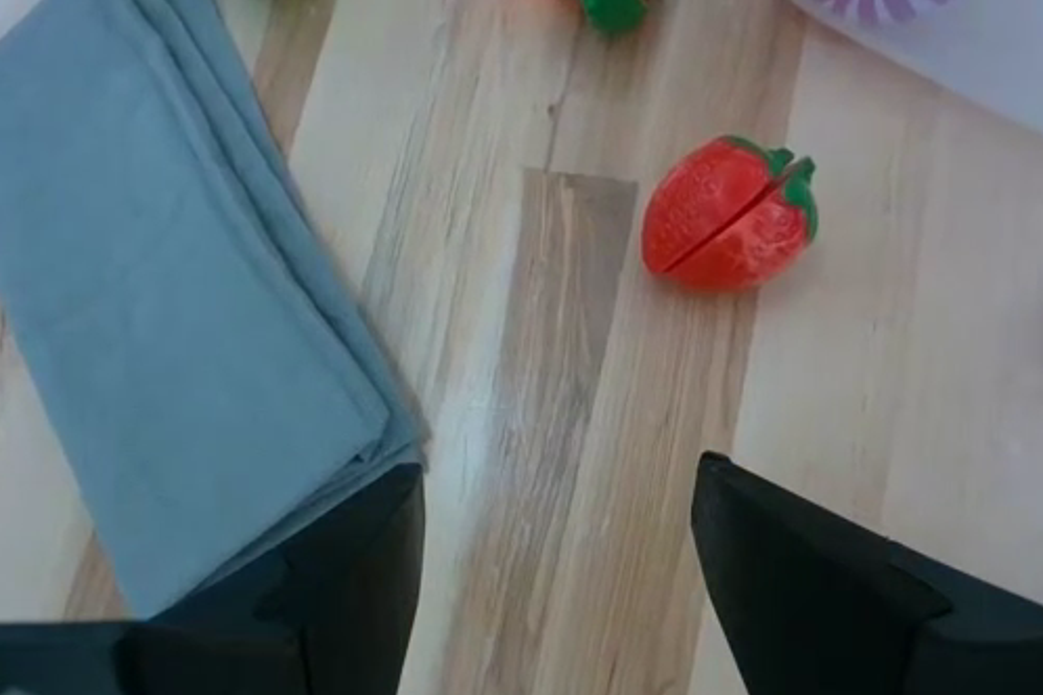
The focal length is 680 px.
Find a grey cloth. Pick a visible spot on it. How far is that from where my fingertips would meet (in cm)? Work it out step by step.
Where the fingertips would meet: pixel (553, 490), depth: about 11.0 cm
Grey cloth: pixel (229, 415), depth: about 22.0 cm
Forward = object depth - fingertip depth = 22.0 - 11.0 = 11.0 cm
Right of the fingertips: about -9.5 cm
Down from the fingertips: about -0.5 cm
Straight-line distance = sqrt(forward^2 + right^2 + down^2) = sqrt(11.0^2 + (-9.5)^2 + (-0.5)^2) = 14.5 cm
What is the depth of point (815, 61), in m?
0.225
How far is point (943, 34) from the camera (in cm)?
21.6
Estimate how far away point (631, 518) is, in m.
0.208
